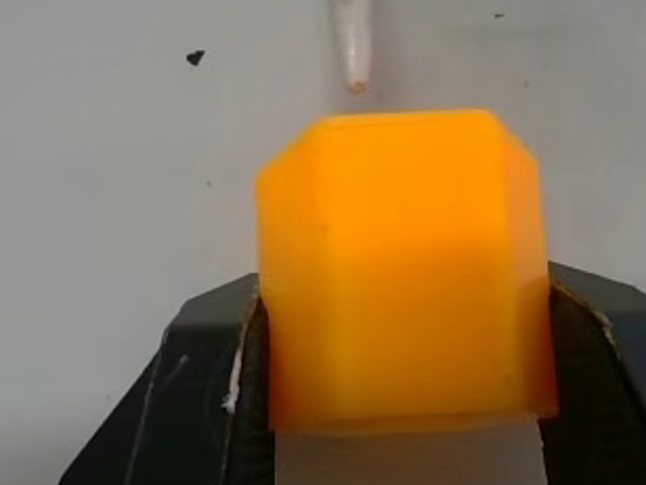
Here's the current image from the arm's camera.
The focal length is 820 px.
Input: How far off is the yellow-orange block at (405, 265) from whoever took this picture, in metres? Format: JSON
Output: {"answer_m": 0.080}
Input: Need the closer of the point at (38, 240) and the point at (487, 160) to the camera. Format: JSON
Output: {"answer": "point at (487, 160)"}
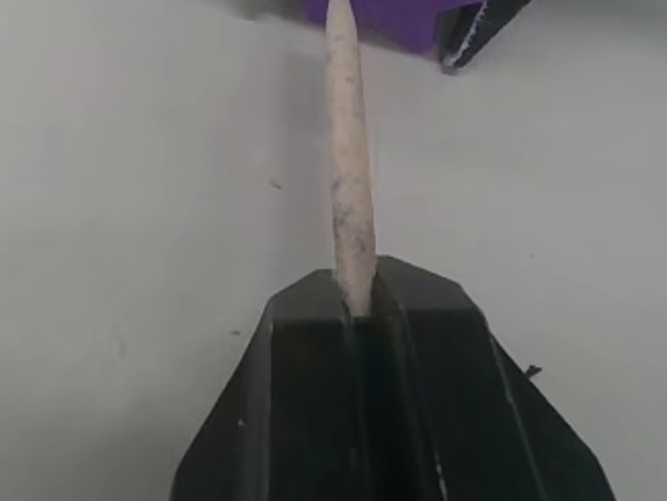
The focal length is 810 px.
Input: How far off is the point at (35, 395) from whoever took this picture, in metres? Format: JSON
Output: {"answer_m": 0.105}
